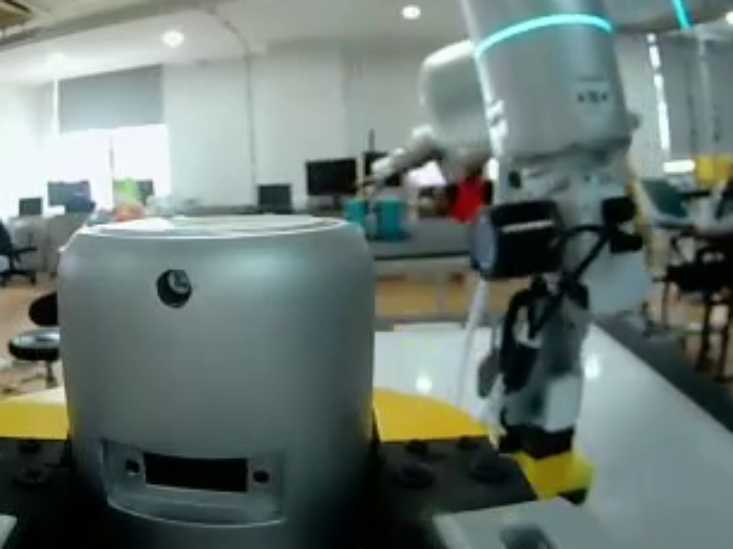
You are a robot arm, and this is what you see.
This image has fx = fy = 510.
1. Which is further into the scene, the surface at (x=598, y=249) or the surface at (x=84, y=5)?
The surface at (x=84, y=5) lies farther out.
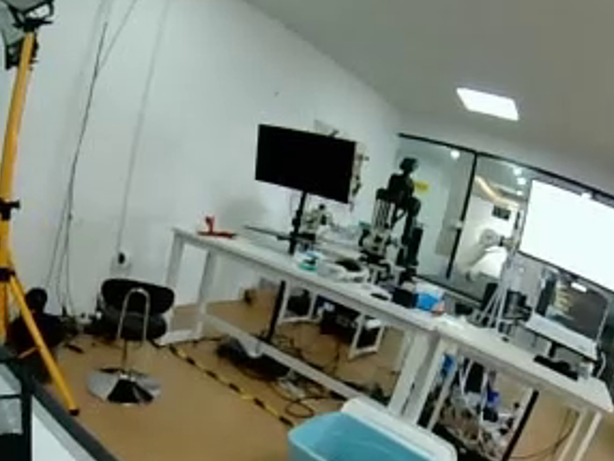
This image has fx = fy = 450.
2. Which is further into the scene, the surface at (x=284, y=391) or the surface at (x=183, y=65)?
The surface at (x=183, y=65) lies farther out.
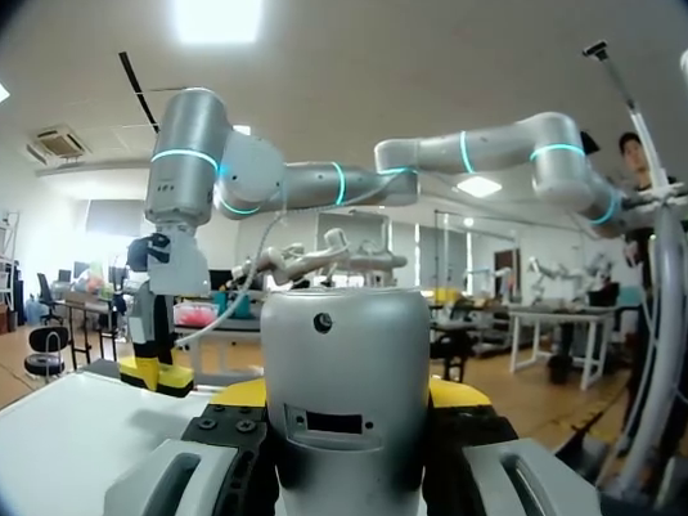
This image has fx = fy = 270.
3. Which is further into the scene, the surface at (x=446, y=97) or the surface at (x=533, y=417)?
The surface at (x=446, y=97) lies farther out.
